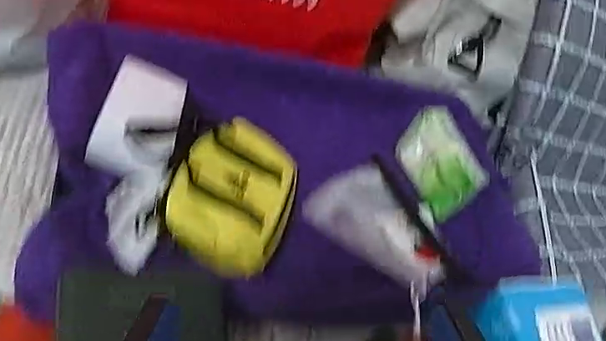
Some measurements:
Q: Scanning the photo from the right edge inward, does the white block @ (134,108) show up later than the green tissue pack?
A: yes
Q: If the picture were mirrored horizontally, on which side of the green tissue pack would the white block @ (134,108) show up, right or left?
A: right
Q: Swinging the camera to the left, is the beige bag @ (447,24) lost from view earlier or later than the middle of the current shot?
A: earlier
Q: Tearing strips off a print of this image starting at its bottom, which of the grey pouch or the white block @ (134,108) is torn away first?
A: the grey pouch
